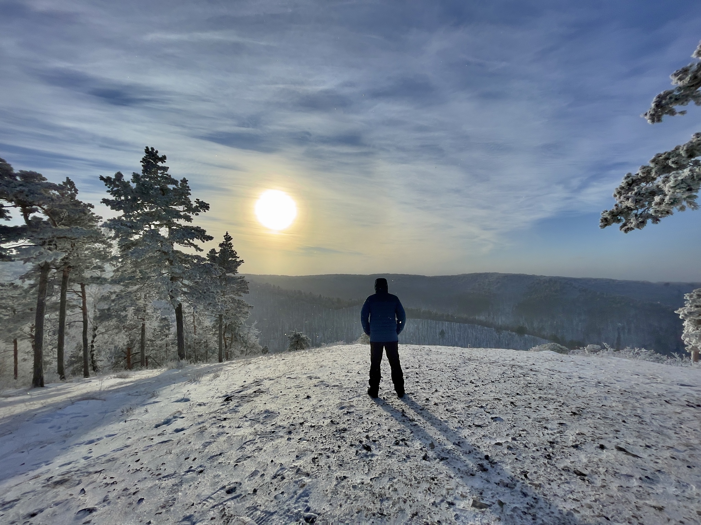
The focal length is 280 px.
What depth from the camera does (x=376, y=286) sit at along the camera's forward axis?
21.5 ft

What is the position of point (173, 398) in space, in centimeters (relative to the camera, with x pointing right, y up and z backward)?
(-456, -350, -709)

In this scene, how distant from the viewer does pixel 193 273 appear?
17.9 m

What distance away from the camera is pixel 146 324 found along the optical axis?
28016mm

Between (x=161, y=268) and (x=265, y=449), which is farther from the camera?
(x=161, y=268)

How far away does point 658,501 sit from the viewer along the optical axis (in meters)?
2.95

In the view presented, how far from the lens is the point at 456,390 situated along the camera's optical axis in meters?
6.56

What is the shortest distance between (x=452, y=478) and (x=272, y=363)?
8.64 metres

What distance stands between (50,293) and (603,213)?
98.0 ft

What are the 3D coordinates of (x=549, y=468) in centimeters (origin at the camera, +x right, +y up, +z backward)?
(260, -269, -359)

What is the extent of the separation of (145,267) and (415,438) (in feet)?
65.7

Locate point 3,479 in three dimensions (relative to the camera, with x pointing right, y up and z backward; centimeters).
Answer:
(-492, -307, -390)

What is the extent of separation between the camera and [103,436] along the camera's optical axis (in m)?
5.17

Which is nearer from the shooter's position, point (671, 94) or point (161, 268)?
point (671, 94)

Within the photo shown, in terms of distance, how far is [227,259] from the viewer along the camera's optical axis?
29.0 m

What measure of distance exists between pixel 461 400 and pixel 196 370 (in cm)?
1153

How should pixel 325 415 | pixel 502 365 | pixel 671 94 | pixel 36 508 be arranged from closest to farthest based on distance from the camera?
1. pixel 36 508
2. pixel 325 415
3. pixel 671 94
4. pixel 502 365

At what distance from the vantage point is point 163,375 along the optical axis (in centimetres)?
1162

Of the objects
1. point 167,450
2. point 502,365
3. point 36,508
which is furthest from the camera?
point 502,365

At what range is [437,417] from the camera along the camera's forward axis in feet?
17.0

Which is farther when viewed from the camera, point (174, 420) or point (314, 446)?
point (174, 420)

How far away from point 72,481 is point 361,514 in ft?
12.9

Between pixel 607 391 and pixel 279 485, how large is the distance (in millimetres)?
7229
